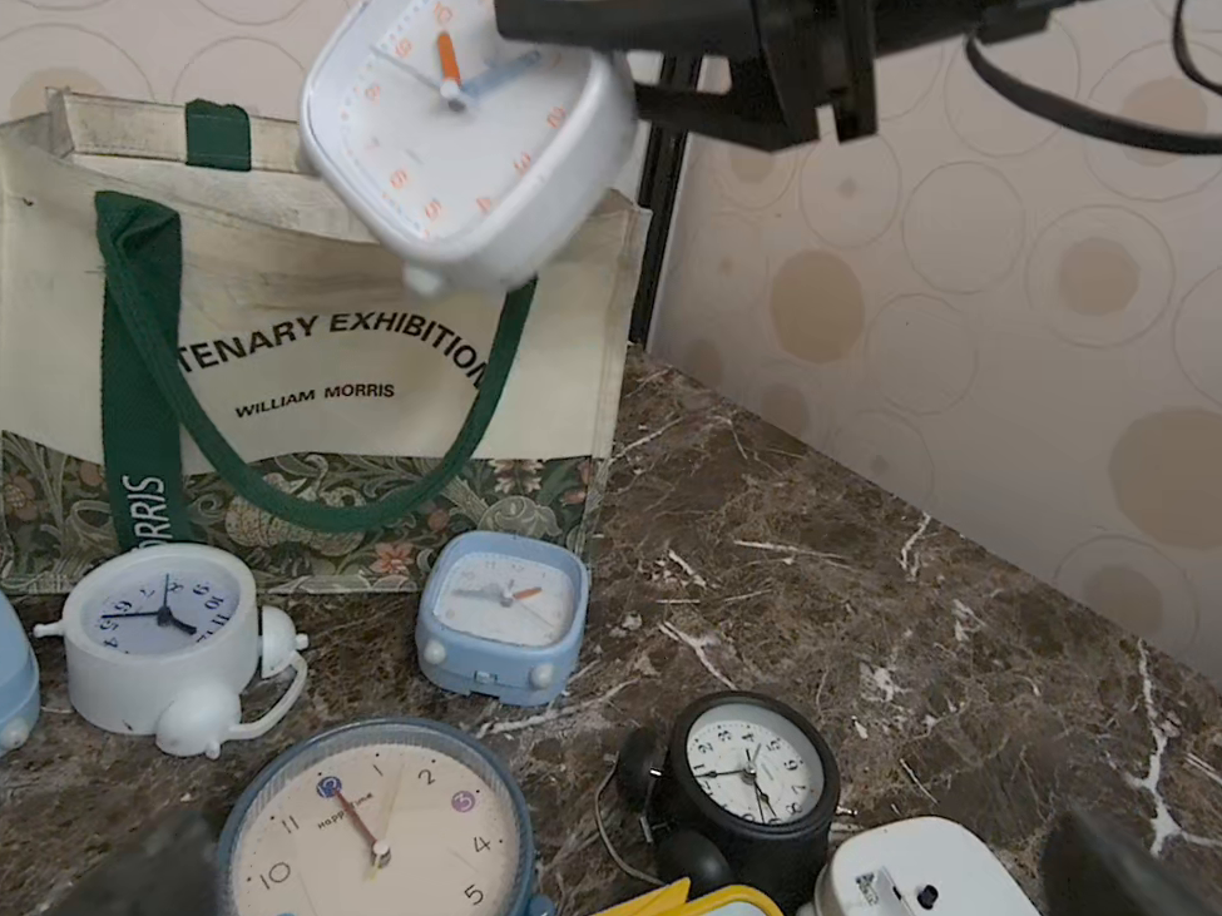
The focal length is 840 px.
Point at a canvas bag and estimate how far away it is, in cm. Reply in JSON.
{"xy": [227, 392], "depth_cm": 41.2}
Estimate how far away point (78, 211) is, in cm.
37.7
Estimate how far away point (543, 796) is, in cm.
41.2
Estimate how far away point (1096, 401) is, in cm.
67.1
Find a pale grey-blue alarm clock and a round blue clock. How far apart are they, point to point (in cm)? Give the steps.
Pale grey-blue alarm clock: pixel (503, 612), depth ~ 47.2 cm
Round blue clock: pixel (377, 836), depth ~ 34.8 cm
Difference across the image ~ 6.4 cm
Depth difference = 47.2 - 34.8 = 12.4 cm
Distance = sqrt(difference across the image**2 + depth difference**2) = sqrt(6.4**2 + 12.4**2) = 14.0 cm
